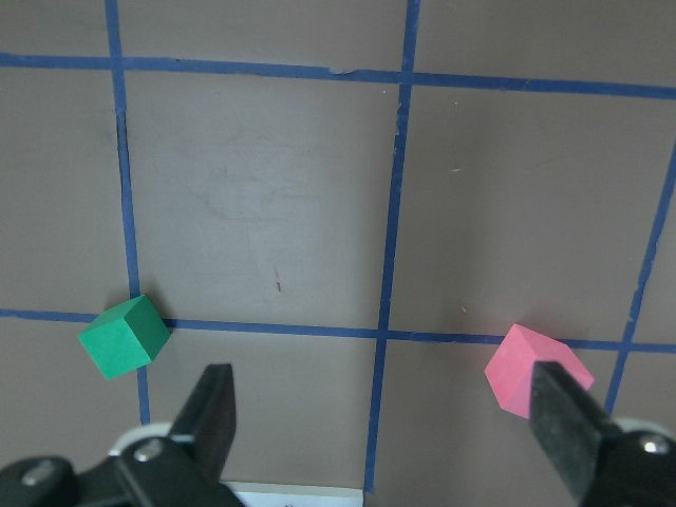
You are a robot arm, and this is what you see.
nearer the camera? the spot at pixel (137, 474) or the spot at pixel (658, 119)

the spot at pixel (137, 474)

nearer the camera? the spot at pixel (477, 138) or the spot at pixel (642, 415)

the spot at pixel (477, 138)

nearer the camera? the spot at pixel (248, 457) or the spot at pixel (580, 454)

the spot at pixel (580, 454)

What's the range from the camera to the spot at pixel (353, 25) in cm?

~39.4 cm

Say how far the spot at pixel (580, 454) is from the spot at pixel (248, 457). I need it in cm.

~48.1 cm

